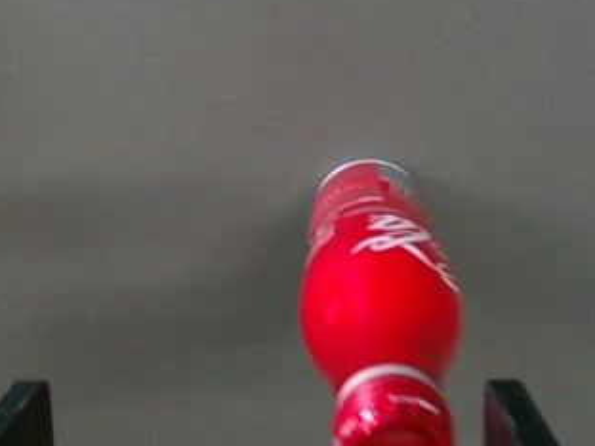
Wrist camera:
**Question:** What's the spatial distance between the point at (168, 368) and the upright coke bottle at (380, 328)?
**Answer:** 19.2 centimeters

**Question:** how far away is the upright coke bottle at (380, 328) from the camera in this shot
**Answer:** 18.7 centimeters

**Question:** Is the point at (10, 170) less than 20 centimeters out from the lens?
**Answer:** no

